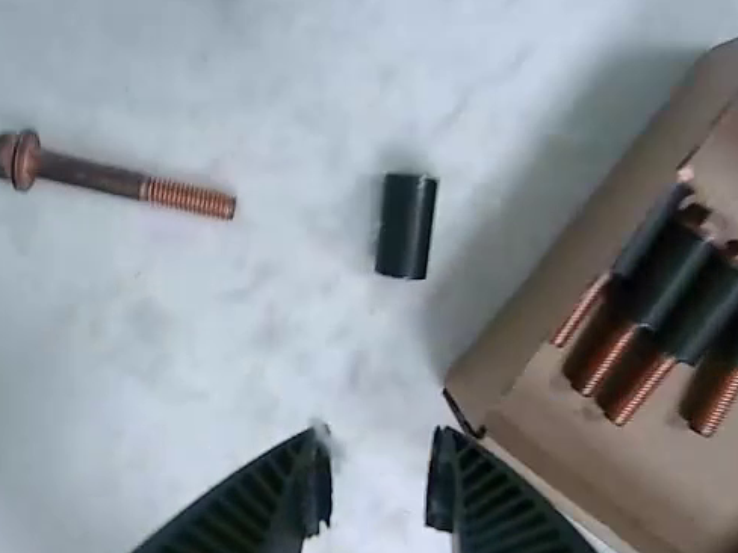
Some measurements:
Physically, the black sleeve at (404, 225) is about 1.3 inches in length.
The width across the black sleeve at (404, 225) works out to 0.7 inches.
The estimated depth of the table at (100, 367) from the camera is 9.1 inches.
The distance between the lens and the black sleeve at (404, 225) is 8.4 inches.
